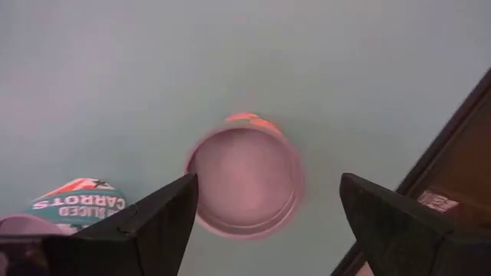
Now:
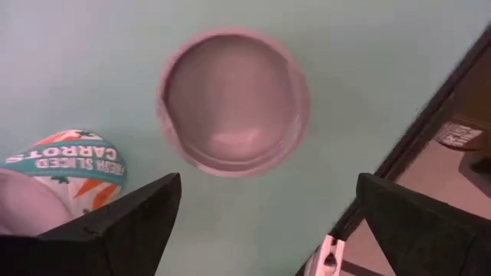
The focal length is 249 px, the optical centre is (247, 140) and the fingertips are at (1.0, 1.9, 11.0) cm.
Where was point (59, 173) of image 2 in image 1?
[77, 221]
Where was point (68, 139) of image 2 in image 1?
[86, 188]
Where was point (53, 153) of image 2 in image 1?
[73, 202]
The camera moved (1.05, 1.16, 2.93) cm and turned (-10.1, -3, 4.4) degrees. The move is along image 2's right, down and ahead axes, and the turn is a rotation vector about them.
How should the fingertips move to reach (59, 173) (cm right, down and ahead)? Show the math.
Same point in image 1: (77, 221)
Lens distortion: small
Without the rotation = (77, 221) rotated by (10.1, 3, -4.4) degrees = (107, 184)
Parallax in x = 107 - 59 = 48 px
Pixels from centre = 107 - 247 = -140 px
Depth = (focal length · move right - pixels from centre · move ahead) / parallax = (249 · 1.05 - (-140) · 2.93) / 48 = (261.45 - (-410.2)) / 48 = 671.65 / 48 = 14.0 cm
Right of the camera = (x - centre x) · depth / focal length = (59 - 247) · 14.0 / 249 = -10.6 cm
Down from the camera = (y - centre y) · depth / focal length = (173 - 140) · 14.0 / 249 = 1.9 cm
Offset = (right, down, depth) - fingertips = (-10.6, 1.9, 14.0) - (1.0, 1.9, 11.0) = (-11.6, 0.0, 3.0) cm
Between the fingers? no
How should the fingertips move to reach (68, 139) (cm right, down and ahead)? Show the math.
Same point in image 1: (86, 188)
Lens distortion: small
Without the rotation = (86, 188) rotated by (10.1, 3, -4.4) degrees = (109, 154)
Parallax in x = 109 - 68 = 41 px
Pixels from centre = 109 - 247 = -138 px
Depth = (focal length · move right - pixels from centre · move ahead) / parallax = (249 · 1.05 - (-138) · 2.93) / 41 = (261.45 - (-404.34)) / 41 = 665.79 / 41 = 16.2 cm
Right of the camera ≈ -11.8 cm
Down from the camera ≈ 0.0 cm
Offset = (right, down, depth) - fingertips = (-11.8, 0.0, 16.2) - (1.0, 1.9, 11.0) = (-12.8, -1.9, 5.2) cm
Between the fingers? no
